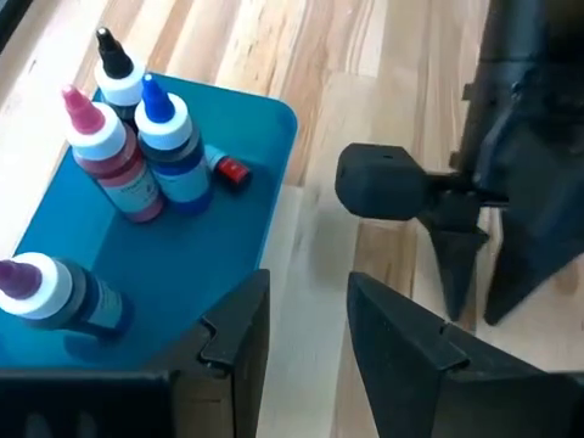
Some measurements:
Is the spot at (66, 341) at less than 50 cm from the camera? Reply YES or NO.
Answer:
YES
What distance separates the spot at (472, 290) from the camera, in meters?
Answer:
Maybe 0.276 m.
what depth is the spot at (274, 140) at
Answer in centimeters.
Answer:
Looks like 26.8 cm.
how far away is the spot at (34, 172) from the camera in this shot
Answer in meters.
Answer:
It's roughly 0.285 m from the lens.
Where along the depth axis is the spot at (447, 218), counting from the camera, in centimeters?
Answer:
It's roughly 21.8 cm from the lens.
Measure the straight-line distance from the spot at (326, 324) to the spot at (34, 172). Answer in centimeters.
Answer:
Close to 23.9 cm.
